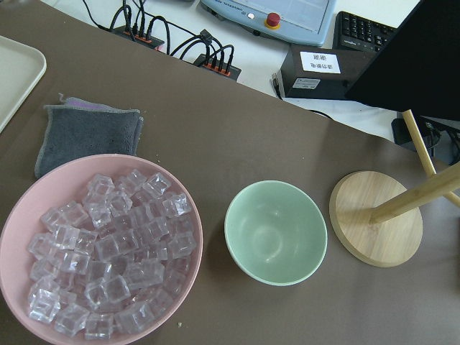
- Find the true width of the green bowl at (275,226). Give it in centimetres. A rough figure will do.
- 13 centimeters.
